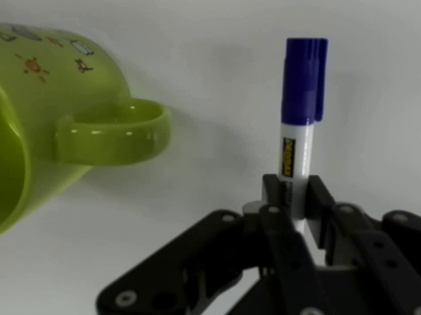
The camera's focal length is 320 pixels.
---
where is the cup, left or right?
Left.
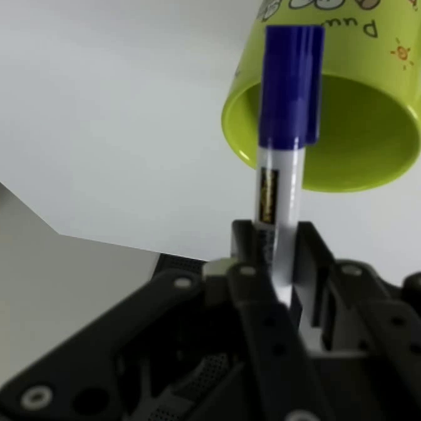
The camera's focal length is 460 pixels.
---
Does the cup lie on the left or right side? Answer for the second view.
Right.
